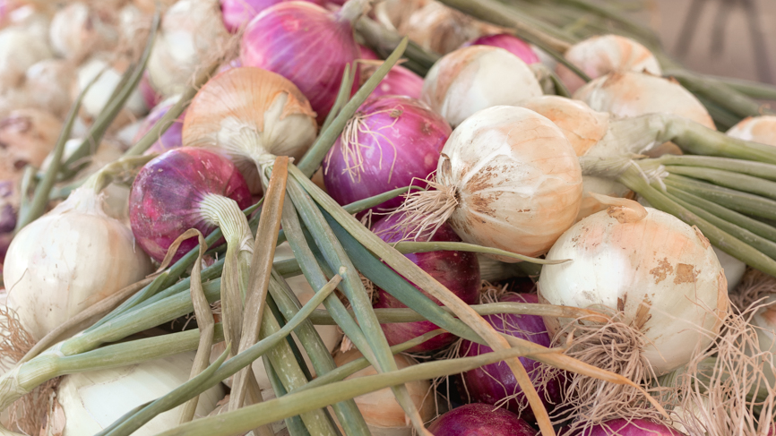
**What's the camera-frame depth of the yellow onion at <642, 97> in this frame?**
81.1 cm

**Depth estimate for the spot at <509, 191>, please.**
65.7 cm

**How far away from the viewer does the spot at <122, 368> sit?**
66.1 cm

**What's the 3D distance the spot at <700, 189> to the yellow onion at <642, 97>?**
10.2 cm

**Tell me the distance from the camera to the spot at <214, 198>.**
67.2 cm

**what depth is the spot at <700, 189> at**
72.8 cm

